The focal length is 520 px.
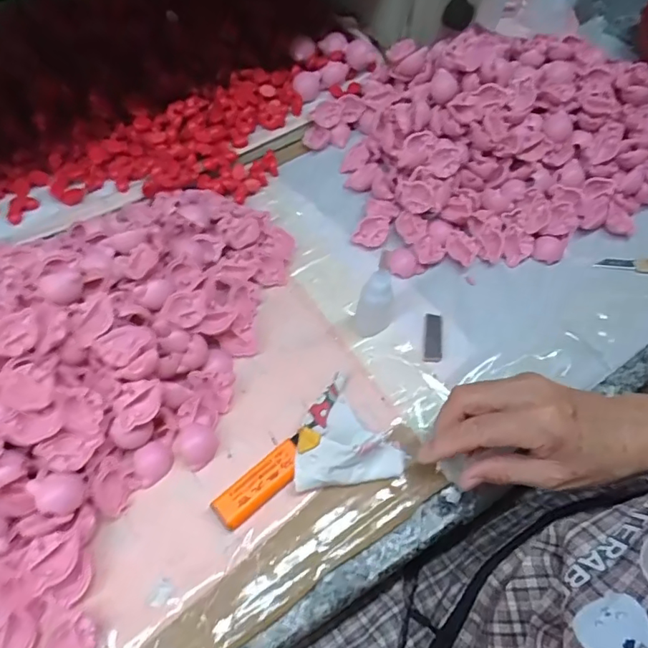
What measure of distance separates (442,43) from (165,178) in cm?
34.3

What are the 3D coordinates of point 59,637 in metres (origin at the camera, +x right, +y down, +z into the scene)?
(-0.157, 0.187, 0.320)

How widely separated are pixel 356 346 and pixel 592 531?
212mm

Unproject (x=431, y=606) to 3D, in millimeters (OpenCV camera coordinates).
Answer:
(88, 230, 428)

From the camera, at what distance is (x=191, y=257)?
0.43 meters

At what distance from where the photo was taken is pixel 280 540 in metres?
0.36

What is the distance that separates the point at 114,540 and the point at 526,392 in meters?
0.29

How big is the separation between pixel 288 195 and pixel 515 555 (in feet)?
1.24

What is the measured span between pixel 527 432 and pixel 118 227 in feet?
1.20

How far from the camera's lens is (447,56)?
0.52 meters

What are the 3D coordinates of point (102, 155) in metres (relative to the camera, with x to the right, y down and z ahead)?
(-0.211, -0.162, 0.496)

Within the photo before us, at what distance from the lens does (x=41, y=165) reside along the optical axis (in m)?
0.50

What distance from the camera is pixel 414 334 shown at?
17.05 inches

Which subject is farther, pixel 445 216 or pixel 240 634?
pixel 445 216

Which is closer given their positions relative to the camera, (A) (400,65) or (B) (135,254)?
(B) (135,254)

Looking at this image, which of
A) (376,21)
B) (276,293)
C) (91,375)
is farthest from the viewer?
(376,21)

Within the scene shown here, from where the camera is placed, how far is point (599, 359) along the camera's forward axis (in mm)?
431

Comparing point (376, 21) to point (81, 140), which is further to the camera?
point (376, 21)

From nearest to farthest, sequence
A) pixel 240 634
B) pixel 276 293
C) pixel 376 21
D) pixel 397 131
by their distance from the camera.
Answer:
pixel 240 634 < pixel 276 293 < pixel 397 131 < pixel 376 21

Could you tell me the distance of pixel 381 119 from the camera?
513 millimetres

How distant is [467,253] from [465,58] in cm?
20.3

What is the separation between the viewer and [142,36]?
0.56 m

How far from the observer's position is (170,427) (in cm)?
37.9
